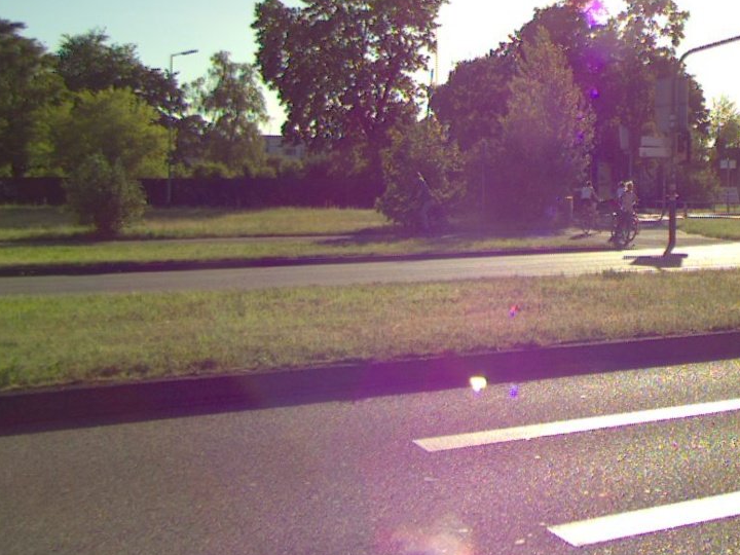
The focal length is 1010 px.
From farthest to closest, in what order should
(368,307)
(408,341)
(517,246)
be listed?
(517,246) → (368,307) → (408,341)

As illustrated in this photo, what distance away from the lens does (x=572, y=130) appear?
40.4m

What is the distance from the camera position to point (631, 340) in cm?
785

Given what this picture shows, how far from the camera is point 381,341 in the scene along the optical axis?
7.49 meters

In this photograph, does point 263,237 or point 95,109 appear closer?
point 263,237

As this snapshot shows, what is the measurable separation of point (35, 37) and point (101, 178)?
197 ft

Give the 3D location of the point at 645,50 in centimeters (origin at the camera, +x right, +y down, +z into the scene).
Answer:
(1863, -1475, 6594)

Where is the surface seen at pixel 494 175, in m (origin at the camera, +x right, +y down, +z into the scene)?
(4.44, -3.49, 35.83)

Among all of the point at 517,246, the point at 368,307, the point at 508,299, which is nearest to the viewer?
the point at 368,307

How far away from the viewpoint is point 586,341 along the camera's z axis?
7687 millimetres

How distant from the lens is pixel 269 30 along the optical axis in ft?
253

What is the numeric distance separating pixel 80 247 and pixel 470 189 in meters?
16.5

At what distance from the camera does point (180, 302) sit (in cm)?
983

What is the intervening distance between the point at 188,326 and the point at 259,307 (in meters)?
1.16

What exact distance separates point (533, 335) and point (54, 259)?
46.4 feet

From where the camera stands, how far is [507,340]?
7.55m

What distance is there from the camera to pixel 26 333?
8.08m

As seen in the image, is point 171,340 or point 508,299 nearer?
point 171,340

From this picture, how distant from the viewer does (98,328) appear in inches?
327

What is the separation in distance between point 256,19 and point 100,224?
52647 millimetres

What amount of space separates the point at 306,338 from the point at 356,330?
0.51 meters

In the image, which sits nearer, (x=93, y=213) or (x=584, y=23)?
(x=93, y=213)

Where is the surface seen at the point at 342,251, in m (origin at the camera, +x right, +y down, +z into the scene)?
(-0.53, -0.54, 22.00)
